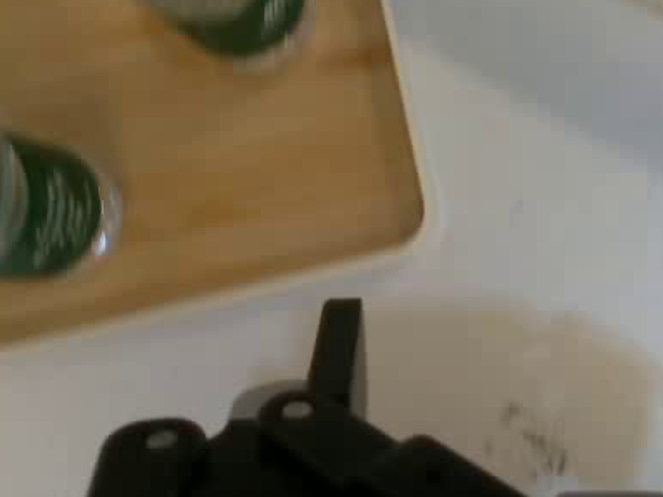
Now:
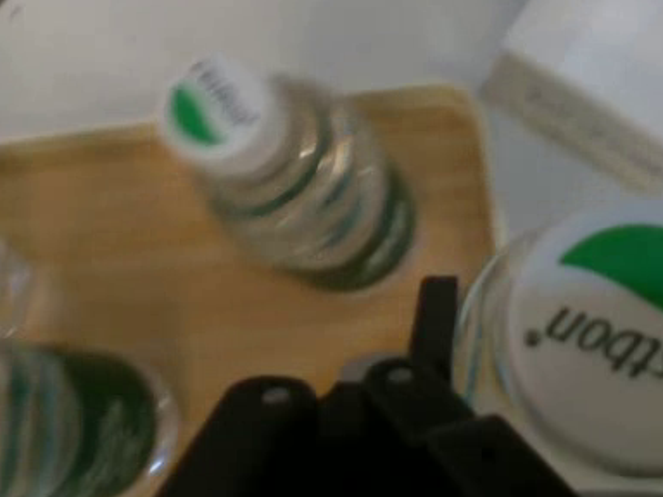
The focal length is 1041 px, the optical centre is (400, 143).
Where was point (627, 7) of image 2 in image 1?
out of view
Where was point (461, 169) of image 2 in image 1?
out of view
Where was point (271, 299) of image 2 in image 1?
[192, 82]
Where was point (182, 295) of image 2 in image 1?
[111, 92]
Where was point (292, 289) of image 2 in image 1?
[210, 70]
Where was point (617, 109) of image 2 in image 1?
out of view
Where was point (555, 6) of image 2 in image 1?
out of view
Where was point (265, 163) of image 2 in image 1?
out of view
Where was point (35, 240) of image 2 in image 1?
out of view
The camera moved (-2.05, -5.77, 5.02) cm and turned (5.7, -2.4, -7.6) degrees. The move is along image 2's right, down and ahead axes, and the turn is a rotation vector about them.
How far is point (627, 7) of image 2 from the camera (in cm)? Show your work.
Same point in image 1: out of view, so can't triangulate
Estimated depth ≈ 45.2 cm
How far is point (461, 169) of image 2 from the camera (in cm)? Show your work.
Same point in image 1: out of view, so can't triangulate
Estimated depth ≈ 44.4 cm
